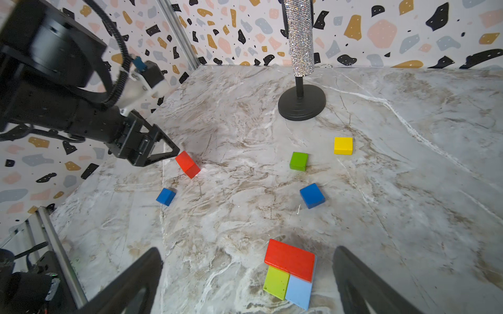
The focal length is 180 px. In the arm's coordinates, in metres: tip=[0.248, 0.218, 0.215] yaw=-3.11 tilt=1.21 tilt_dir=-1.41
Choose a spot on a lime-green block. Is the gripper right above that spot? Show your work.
Lime-green block: at (276, 281)
Where the gripper would land: (290, 293)
Gap right in the picture ≈ -0.017 m
Gap up in the picture ≈ 0.012 m
Picture right, in the arm's axes = (cos(yaw), sin(yaw)) = (cos(-3.11), sin(-3.11)) = (-1.000, -0.032)
Picture up, in the arm's axes = (-sin(yaw), cos(yaw)) = (0.032, -1.000)
Move = gap right · picture right + gap up · picture up = -0.017 · (-1.000, -0.032) + 0.012 · (0.032, -1.000) = (0.017, -0.011) m
New position = tip + move = (0.248, 0.218) + (0.017, -0.011) = (0.265, 0.207) m
Length of the move = √(0.017² + (-0.011)²) = 0.02025 m
Lined up (within 0.02 m)? 0.02025 ≥ 0.02, so no
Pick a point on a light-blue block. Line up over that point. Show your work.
Light-blue block: at (299, 292)
Where the gripper would land: (290, 293)
Gap right in the picture ≈ 0.012 m
Gap up in the picture ≈ 0.001 m
Picture right, in the arm's axes = (cos(yaw), sin(yaw)) = (cos(-3.11), sin(-3.11)) = (-1.000, -0.032)
Picture up, in the arm's axes = (-sin(yaw), cos(yaw)) = (0.032, -1.000)
Move = gap right · picture right + gap up · picture up = 0.012 · (-1.000, -0.032) + 0.001 · (0.032, -1.000) = (-0.012, -0.001) m
New position = tip + move = (0.248, 0.218) + (-0.012, -0.001) = (0.236, 0.217) m
Length of the move = √((-0.012)² + (-0.001)²) = 0.012 m
Lined up to begin with (within 0.02 m)? 0.012 < 0.02, so yes
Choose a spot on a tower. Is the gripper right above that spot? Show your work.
Tower: at (289, 259)
Where the gripper would land: (290, 293)
Gap right in the picture ≈ 0.008 m
Gap up in the picture ≈ 0.030 m
Picture right, in the arm's axes = (cos(yaw), sin(yaw)) = (cos(-3.11), sin(-3.11)) = (-1.000, -0.032)
Picture up, in the arm's axes = (-sin(yaw), cos(yaw)) = (0.032, -1.000)
Move = gap right · picture right + gap up · picture up = 0.008 · (-1.000, -0.032) + 0.030 · (0.032, -1.000) = (-0.007, -0.030) m
New position = tip + move = (0.248, 0.218) + (-0.007, -0.030) = (0.241, 0.188) m
Length of the move = √((-0.007)² + (-0.030)²) = 0.031 m
Lined up (within 0.02 m)? 0.031 ≥ 0.02, so no
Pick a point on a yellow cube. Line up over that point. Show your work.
Yellow cube: at (343, 145)
Where the gripper would land: (290, 293)
Gap right in the picture ≈ 0.132 m
Gap up in the picture ≈ 0.202 m
Picture right, in the arm's axes = (cos(yaw), sin(yaw)) = (cos(-3.11), sin(-3.11)) = (-1.000, -0.032)
Picture up, in the arm's axes = (-sin(yaw), cos(yaw)) = (0.032, -1.000)
Move = gap right · picture right + gap up · picture up = 0.132 · (-1.000, -0.032) + 0.202 · (0.032, -1.000) = (-0.126, -0.206) m
New position = tip + move = (0.248, 0.218) + (-0.126, -0.206) = (0.122, 0.012) m
Length of the move = √((-0.126)² + (-0.206)²) = 0.241 m
Lined up to begin with (within 0.02 m)? 0.241 ≥ 0.02, so no
